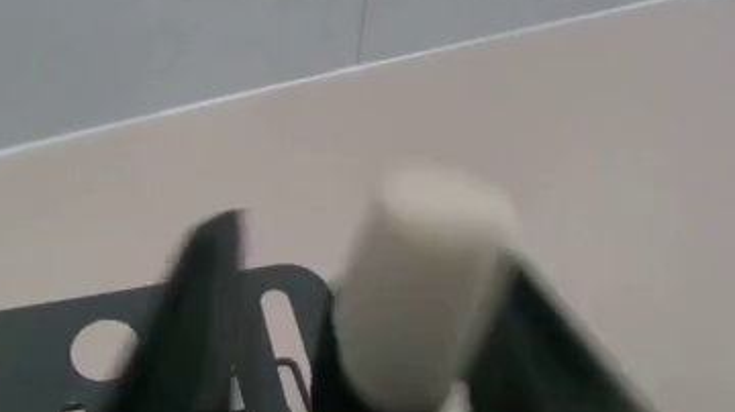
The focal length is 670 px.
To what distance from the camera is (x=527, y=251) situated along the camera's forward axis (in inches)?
18.68

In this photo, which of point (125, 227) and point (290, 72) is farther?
point (290, 72)

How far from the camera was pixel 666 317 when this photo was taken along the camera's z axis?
446mm

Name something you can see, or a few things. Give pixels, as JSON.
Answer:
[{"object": "white cylindrical utensil handle", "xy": [415, 276]}]

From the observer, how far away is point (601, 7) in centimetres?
78.4

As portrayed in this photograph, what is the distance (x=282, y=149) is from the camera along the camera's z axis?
52.7 centimetres

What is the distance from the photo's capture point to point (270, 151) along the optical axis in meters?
0.523

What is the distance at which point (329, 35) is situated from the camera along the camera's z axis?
60.4 cm

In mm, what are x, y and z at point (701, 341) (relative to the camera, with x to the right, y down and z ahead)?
(207, 86, 433)

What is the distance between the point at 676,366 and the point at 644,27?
47.2 centimetres

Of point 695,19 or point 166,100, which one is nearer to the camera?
point 166,100

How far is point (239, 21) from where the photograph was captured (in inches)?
21.42

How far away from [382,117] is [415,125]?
0.029 metres

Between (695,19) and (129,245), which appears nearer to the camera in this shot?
(129,245)

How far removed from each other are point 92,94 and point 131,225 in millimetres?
133

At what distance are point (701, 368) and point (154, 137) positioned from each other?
0.415 meters

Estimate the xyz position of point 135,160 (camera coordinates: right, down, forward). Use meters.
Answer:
(-0.178, -0.035, 0.496)

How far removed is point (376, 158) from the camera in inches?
21.09
